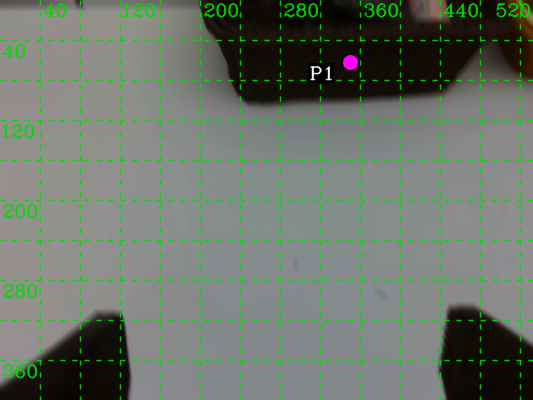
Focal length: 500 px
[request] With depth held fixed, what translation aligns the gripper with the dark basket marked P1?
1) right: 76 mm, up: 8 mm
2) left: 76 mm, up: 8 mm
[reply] 1
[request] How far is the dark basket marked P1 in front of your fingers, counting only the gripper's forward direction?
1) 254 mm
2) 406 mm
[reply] 2
